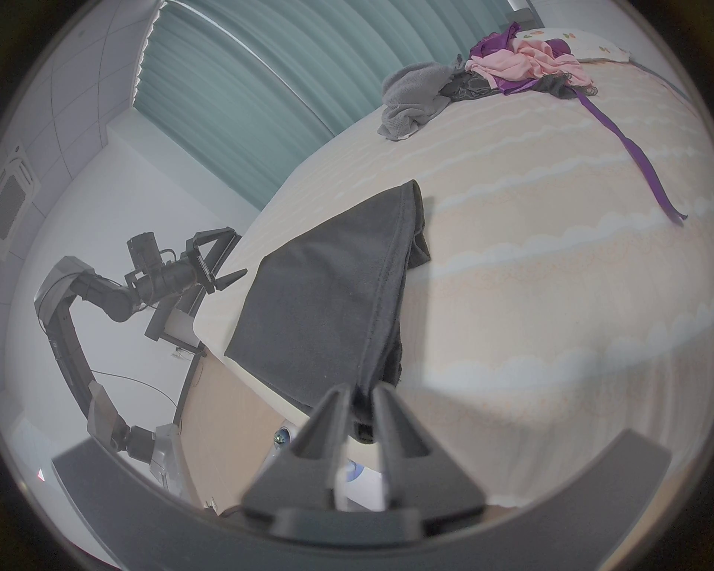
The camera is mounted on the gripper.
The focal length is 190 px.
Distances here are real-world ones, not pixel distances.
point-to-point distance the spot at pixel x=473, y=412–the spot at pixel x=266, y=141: 229 cm
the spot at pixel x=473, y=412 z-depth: 7 cm
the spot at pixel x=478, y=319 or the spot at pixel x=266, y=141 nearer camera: the spot at pixel x=478, y=319
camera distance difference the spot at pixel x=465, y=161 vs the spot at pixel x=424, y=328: 6 cm
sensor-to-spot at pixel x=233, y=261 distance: 77 cm
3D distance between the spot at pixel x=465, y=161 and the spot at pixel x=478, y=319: 19 cm
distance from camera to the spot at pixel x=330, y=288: 18 cm
